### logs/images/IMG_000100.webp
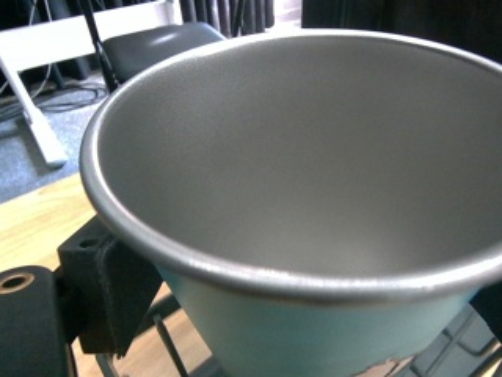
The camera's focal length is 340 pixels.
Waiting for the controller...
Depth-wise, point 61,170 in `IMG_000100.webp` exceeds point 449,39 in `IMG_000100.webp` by 23 centimeters.
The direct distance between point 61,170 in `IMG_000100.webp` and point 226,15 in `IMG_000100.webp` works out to 136 centimeters.
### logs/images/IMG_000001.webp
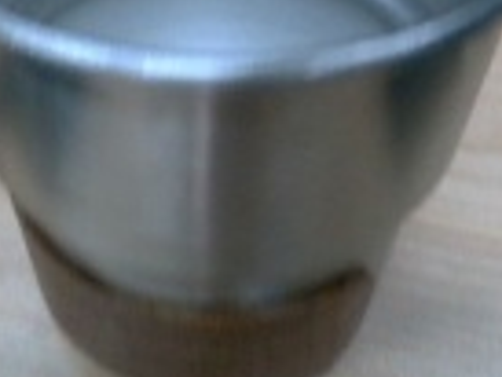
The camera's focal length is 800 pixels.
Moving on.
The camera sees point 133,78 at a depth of 7 centimeters.
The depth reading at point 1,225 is 15 centimeters.
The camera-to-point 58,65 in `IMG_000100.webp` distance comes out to 185 centimeters.
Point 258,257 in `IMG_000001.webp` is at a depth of 10 centimeters.
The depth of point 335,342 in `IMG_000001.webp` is 13 centimeters.
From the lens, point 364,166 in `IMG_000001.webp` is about 8 centimeters away.
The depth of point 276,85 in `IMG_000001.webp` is 7 centimeters.
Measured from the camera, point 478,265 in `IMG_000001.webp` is 16 centimeters away.
